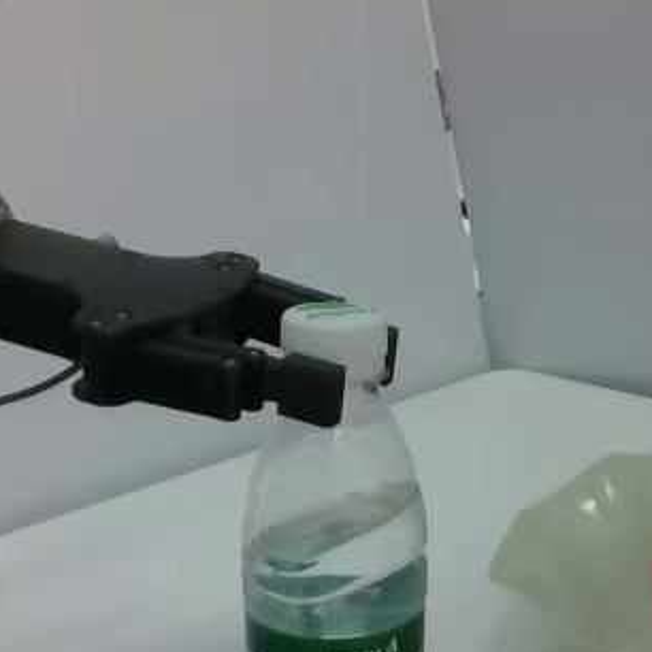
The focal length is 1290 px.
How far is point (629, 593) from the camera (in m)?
0.545
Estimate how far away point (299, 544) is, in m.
0.398
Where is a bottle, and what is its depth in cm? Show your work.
Location: (335, 531)
Edge pixels: (243, 578), (425, 578)
Apparent size = 425 - 243 = 182 px
Real size ≈ 5.8 cm
Depth = focal length · real size / apparent size = 1290 · 5.8 / 182 = 41.1 cm
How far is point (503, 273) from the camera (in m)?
0.979
